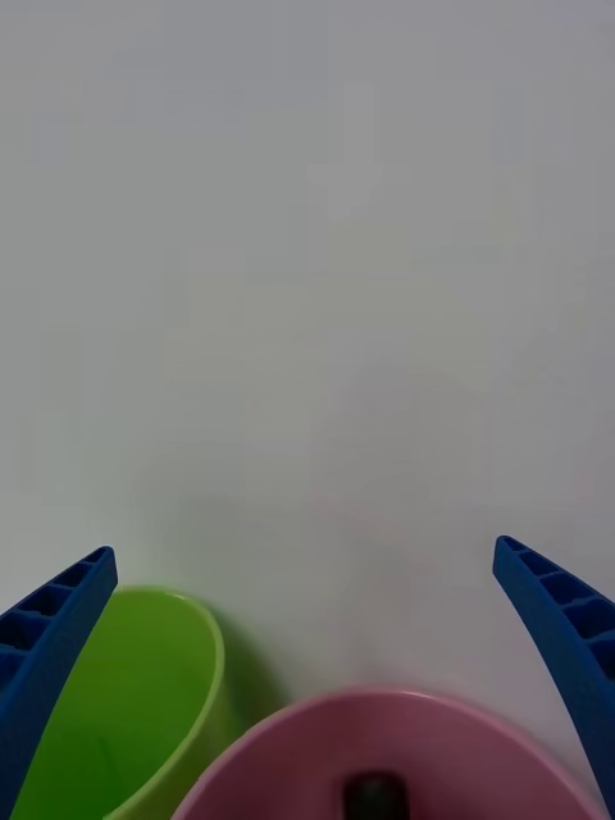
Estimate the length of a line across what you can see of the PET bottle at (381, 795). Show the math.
True span: about 3.1 cm
Edge pixels: (342, 795), (406, 795)
Apparent span = 406 - 342 = 64 px
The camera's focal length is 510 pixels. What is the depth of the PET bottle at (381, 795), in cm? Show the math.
Distance = focal length * true span / apparent span = 510 * 3.1 / 64 = 24.7 cm
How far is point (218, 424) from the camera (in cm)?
25.7
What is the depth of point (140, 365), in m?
0.28
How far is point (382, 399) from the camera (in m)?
0.20
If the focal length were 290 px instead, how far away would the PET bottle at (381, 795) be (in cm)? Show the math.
Distance = focal length * true span / apparent span = 290 * 3.1 / 64 = 14.0 cm
